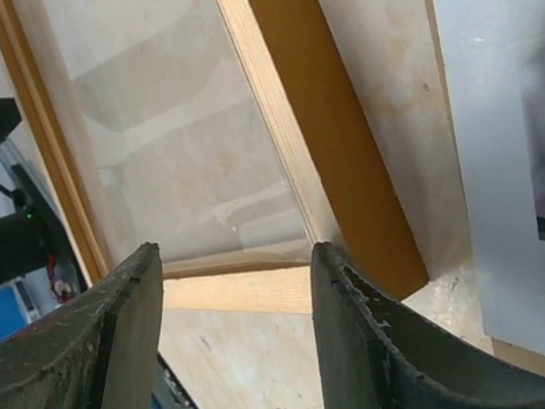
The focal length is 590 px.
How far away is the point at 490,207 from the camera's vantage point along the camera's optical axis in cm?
12.1

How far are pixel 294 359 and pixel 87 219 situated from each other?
241 millimetres

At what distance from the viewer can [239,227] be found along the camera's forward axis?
0.23m

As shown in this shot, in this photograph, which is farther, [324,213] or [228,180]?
[228,180]

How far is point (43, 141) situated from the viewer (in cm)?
41.9

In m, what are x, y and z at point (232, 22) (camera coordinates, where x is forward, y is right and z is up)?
(0.146, -0.010, 0.046)

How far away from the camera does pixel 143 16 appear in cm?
23.8

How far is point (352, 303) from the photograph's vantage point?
0.10m

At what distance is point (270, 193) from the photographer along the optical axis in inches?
8.02

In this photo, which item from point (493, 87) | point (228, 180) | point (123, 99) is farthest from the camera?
point (123, 99)

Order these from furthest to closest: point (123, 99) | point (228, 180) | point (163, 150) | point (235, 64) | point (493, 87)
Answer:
point (123, 99)
point (163, 150)
point (228, 180)
point (235, 64)
point (493, 87)

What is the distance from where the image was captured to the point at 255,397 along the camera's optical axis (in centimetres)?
28.5

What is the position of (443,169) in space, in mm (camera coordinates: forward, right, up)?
(135, 39, 8)

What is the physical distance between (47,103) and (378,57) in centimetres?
33.8

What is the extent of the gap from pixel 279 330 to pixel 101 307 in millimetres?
145

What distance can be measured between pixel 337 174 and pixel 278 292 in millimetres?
67

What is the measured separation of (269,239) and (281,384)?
75 millimetres

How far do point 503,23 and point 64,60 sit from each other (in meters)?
0.31

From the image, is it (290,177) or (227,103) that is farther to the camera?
(227,103)

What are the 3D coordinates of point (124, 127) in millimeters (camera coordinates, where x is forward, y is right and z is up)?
(304, -78, 41)

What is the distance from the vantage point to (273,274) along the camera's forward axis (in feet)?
0.65

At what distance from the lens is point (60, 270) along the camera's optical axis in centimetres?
57.8

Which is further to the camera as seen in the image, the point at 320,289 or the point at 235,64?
the point at 235,64
